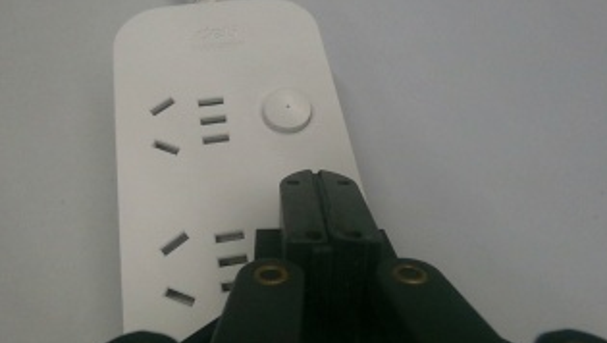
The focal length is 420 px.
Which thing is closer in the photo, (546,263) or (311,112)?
(311,112)

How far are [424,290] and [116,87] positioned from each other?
10.4cm

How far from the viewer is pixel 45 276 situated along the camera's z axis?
0.415 feet

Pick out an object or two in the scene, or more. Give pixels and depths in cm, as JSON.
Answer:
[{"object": "white plastic power strip", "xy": [178, 74], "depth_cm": 12.7}]

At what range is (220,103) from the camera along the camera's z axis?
124 mm

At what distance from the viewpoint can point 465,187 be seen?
0.159 meters

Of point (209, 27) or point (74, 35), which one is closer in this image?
point (209, 27)

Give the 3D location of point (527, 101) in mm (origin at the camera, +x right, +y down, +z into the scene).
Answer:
(91, -29, 180)

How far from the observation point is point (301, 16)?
142mm

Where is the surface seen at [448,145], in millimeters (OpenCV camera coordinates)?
(55, -10, 166)

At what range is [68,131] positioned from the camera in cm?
14.8

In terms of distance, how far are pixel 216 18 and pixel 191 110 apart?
0.119 ft

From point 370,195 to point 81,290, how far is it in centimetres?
10.2

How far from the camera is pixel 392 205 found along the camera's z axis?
15.2cm

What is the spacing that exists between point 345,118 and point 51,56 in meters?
0.121

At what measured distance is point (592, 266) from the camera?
15.3 centimetres

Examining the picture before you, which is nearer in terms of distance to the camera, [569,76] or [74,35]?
[74,35]

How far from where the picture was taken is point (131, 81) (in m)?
0.124
